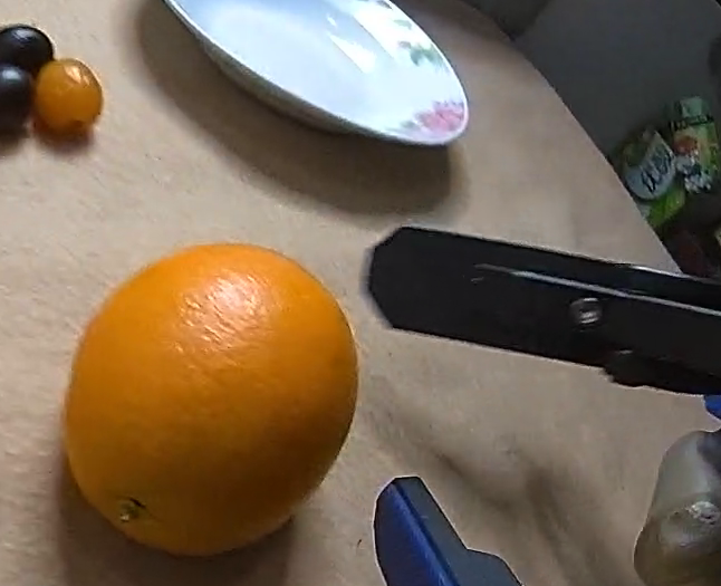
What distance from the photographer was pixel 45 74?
0.675ft

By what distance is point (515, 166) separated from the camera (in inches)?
16.15

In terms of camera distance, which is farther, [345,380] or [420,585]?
[345,380]

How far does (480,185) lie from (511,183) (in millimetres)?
35

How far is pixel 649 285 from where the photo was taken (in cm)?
11.0

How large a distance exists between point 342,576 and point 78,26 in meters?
0.235

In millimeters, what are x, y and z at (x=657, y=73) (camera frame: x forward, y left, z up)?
(775, -386, 267)

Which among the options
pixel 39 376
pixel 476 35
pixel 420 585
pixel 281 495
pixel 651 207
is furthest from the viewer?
pixel 651 207

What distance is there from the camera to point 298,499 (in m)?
0.138

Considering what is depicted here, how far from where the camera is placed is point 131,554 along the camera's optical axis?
14.3 centimetres

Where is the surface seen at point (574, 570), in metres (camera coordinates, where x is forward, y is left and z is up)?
(0.234, -0.085, -0.100)

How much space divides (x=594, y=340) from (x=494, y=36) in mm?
511

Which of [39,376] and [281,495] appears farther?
[39,376]

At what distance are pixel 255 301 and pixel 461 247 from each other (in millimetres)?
41

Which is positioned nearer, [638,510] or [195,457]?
[195,457]

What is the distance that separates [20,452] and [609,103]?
80.3 cm

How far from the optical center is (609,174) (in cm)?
52.5

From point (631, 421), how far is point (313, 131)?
0.206 metres

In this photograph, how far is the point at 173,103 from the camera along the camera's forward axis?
0.847ft

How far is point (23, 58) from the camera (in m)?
0.204

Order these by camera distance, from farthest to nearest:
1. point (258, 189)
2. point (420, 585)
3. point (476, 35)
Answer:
point (476, 35)
point (258, 189)
point (420, 585)

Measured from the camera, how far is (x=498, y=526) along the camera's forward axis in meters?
0.223

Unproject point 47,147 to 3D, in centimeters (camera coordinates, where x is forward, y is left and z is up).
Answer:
(20.6, 10.1, 4.9)
